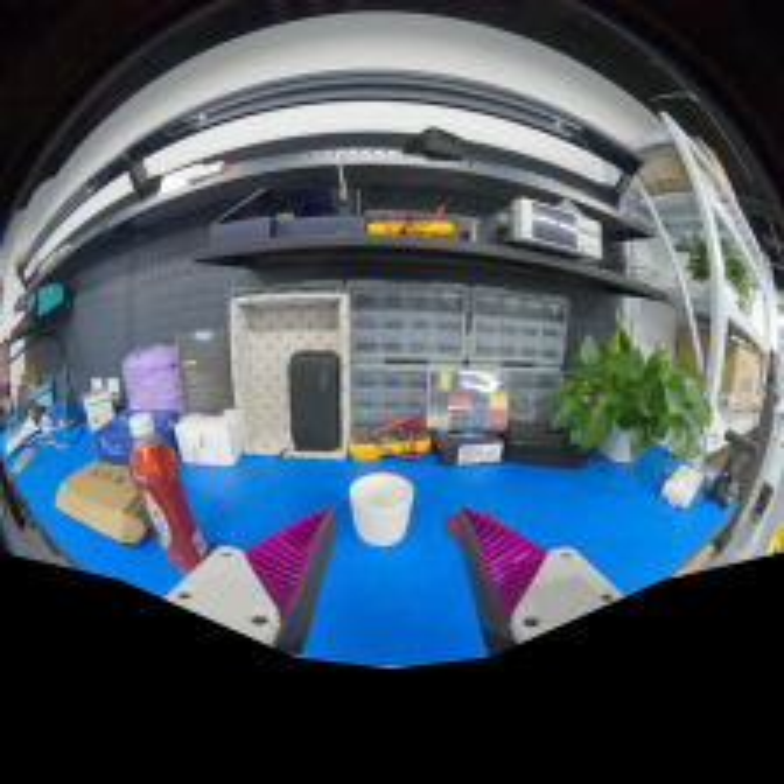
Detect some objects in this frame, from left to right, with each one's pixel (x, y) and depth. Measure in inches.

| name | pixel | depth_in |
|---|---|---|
| purple bag | [148, 376] | 22.9 |
| red ketchup bottle | [152, 463] | 9.6 |
| white box | [201, 439] | 22.0 |
| dark gray box | [204, 358] | 23.8 |
| blue box | [236, 232] | 20.4 |
| white pegboard bin | [264, 327] | 25.3 |
| black power bank | [313, 372] | 23.6 |
| blue box | [334, 222] | 22.5 |
| white cup | [379, 502] | 17.4 |
| dark gray box | [474, 446] | 24.6 |

